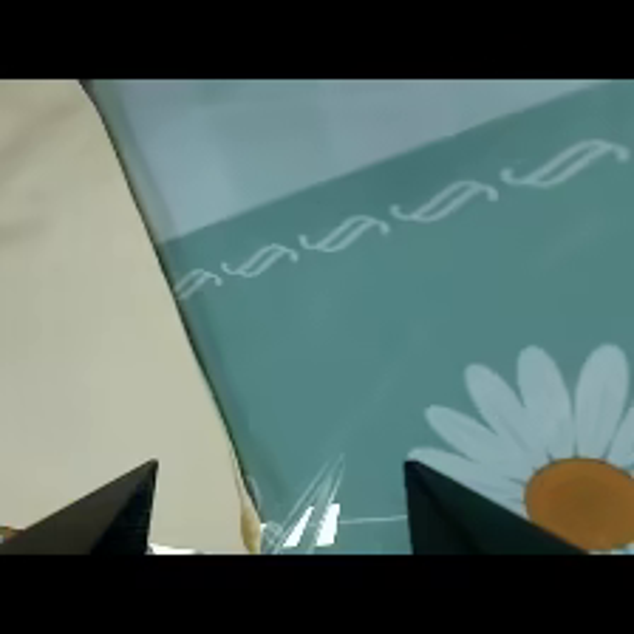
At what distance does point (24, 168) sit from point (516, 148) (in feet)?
0.66

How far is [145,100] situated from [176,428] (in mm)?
147

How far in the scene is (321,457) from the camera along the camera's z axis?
0.917 feet

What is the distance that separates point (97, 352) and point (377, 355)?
140 mm

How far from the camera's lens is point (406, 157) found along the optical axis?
21.1cm

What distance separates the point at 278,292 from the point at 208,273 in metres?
0.03

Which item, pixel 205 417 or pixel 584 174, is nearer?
pixel 584 174

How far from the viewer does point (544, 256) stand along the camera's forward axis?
20.5 centimetres

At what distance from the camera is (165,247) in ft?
0.88

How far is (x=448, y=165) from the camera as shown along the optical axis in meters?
0.21

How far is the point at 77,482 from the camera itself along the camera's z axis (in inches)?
14.27

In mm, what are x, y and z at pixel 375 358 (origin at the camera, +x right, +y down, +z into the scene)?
(38, 2, 248)

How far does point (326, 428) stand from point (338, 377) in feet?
0.09

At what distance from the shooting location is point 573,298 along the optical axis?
0.21 meters

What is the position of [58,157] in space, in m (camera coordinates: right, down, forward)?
(-0.091, -0.082, 0.272)

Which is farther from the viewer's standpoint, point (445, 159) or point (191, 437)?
point (191, 437)

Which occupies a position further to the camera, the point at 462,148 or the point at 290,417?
the point at 290,417

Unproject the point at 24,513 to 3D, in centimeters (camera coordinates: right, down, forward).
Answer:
(-15.3, 9.8, 39.6)

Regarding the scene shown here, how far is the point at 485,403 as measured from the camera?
0.772 feet

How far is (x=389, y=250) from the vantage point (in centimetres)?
22.7

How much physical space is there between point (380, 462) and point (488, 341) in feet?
0.23
